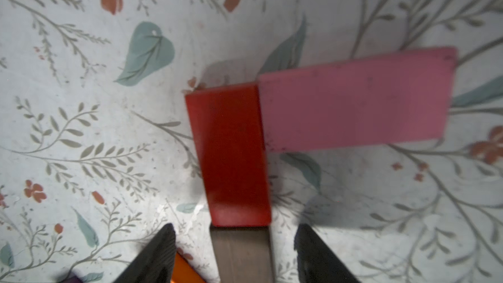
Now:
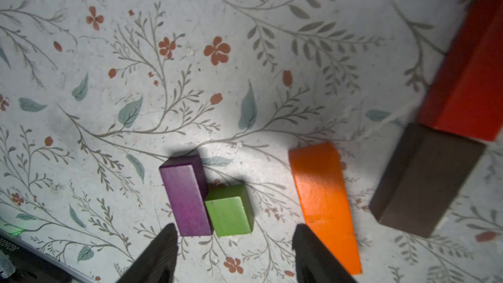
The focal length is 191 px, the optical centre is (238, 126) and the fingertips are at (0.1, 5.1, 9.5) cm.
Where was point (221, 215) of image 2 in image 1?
out of view
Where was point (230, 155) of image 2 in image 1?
[98, 270]
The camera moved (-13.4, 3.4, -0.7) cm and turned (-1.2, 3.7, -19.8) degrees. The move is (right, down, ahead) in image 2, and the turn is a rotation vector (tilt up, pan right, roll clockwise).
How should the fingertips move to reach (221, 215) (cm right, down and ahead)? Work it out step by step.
Same point in image 1: out of view, so can't triangulate
Depth by eye ≈ 14.1 cm
Right of the camera ≈ -1.3 cm
Down from the camera ≈ 6.2 cm
Offset = (right, down, depth) - fingertips = (-1.3, 6.2, 14.1) - (0.1, 5.1, 9.5) = (-1.4, 1.1, 4.6) cm
Between the fingers? no
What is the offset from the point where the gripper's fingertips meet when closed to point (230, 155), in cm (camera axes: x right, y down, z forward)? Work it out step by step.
Same point in image 1: (98, 270)
Lens distortion: small
Without the rotation = (98, 270) rotated by (1.2, -3.7, 19.8) degrees = (37, 212)
Shift in x = 37 - 230 = -193 px
Pixels from centre = 37 - 238 = -201 px
Depth = (focal length * move right - pixels from centre * move ahead) / shift = (191 * (-13.4) - (-201) * (-0.7)) / (-193) = (-2559.4 - 140.7) / (-193) = -2700.1 / (-193) = 14.0 cm
Right of the camera = (x - centre x) * depth / focal length = (230 - 238) * 14.0 / 191 = -0.6 cm
Down from the camera = (y - centre y) * depth / focal length = (155 - 126) * 14.0 / 191 = 2.1 cm
Offset = (right, down, depth) - fingertips = (-0.6, 2.1, 14.0) - (0.1, 5.1, 9.5) = (-0.7, -3.0, 4.5) cm
Between the fingers? no
